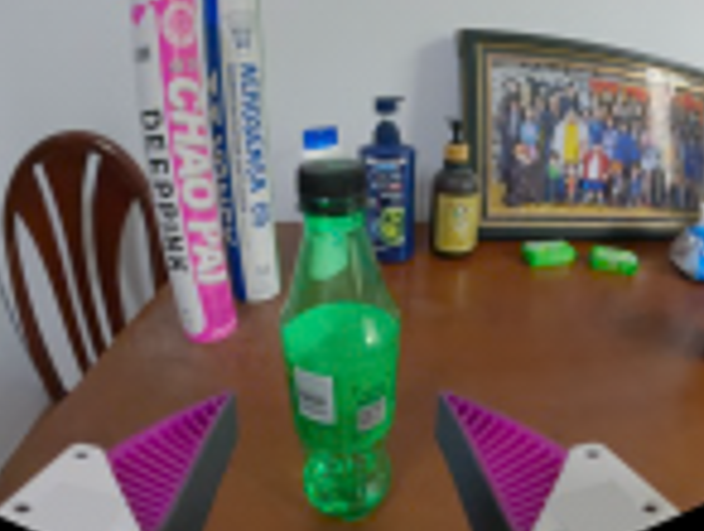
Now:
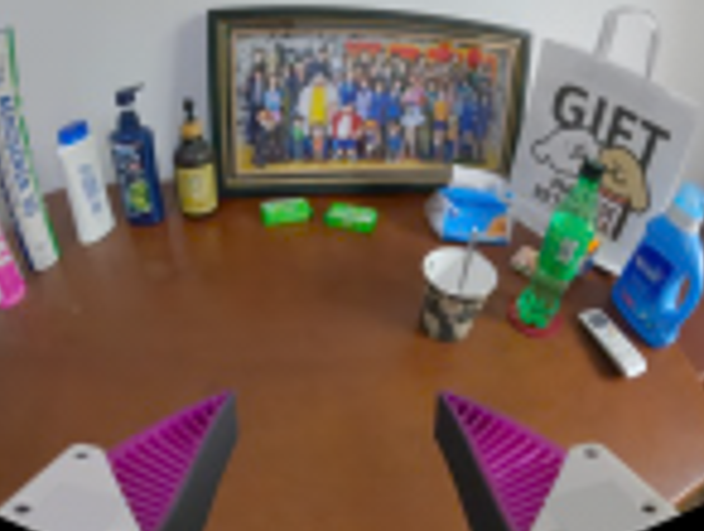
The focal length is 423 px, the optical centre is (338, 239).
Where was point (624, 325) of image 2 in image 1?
out of view
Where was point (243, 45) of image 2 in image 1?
[495, 73]
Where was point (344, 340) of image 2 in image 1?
[661, 374]
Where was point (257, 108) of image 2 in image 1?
[514, 142]
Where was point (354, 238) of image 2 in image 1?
[618, 281]
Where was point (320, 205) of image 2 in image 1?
[582, 247]
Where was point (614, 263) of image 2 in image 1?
out of view
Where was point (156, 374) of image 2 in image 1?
hidden
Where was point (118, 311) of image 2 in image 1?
hidden
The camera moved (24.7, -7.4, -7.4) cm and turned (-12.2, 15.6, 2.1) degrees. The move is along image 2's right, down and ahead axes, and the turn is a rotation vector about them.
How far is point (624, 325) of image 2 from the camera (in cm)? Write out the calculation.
In image 1: out of view, so can't triangulate
Depth by eye ≈ 55.7 cm
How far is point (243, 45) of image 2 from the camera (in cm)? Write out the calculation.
In image 1: (495, 73)
Lens distortion: too large to triangulate
Depth by eye ≈ 67.2 cm
